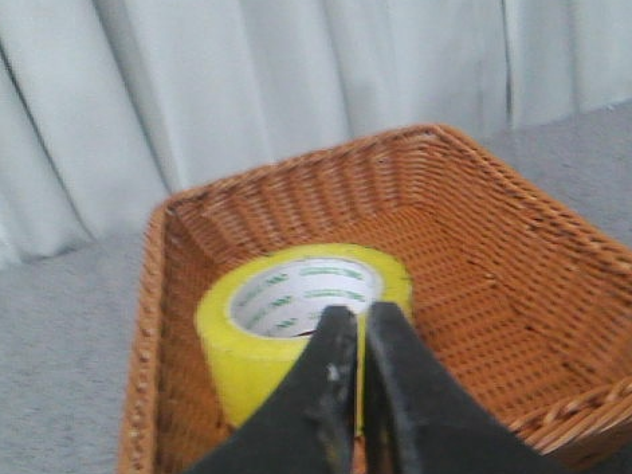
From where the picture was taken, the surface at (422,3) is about 57 cm away.
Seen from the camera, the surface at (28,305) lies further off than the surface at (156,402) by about 25 cm.
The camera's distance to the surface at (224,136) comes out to 60 cm.
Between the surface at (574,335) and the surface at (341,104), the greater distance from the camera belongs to the surface at (341,104).
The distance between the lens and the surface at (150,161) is 60 cm.
